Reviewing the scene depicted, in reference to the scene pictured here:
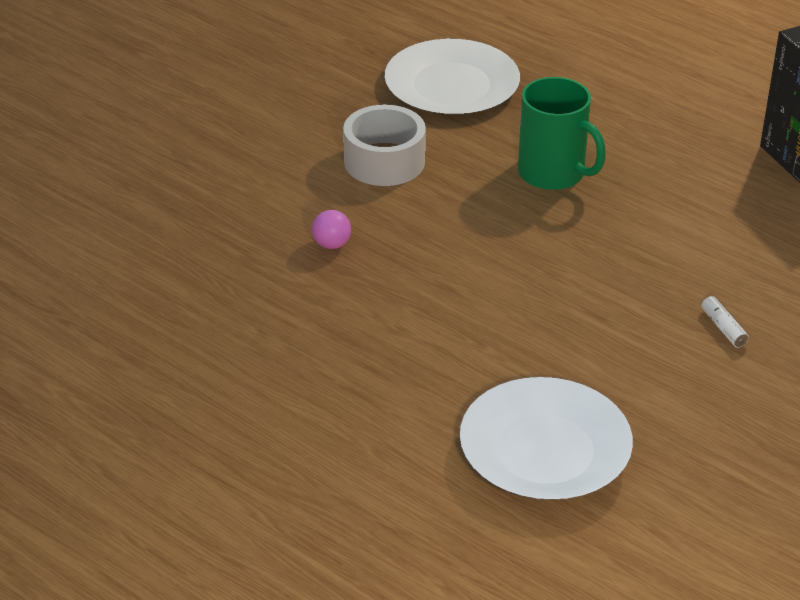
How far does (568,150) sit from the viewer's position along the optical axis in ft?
6.641

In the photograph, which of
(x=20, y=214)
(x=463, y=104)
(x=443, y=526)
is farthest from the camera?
(x=463, y=104)

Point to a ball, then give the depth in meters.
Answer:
[331,229], 1.943 meters

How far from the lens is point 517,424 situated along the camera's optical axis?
1.759 metres

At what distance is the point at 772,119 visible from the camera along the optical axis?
6.830 feet

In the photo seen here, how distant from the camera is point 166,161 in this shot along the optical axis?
2095 millimetres

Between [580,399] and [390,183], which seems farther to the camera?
[390,183]

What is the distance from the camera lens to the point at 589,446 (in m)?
1.736

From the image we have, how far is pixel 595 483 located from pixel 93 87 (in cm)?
88.7

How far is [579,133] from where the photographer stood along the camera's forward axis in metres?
2.018

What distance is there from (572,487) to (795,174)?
22.94 inches

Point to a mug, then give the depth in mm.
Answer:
(556, 134), 2007 mm

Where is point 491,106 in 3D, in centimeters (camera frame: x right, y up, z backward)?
(11.0, 23.3, -215.6)

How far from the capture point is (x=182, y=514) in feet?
5.484

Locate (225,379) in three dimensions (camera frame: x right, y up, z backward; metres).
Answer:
(-0.176, -0.080, -1.812)

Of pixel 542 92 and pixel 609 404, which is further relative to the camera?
pixel 542 92

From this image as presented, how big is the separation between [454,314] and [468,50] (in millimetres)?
495

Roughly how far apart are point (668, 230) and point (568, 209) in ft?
0.378

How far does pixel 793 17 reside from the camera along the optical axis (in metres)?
2.343
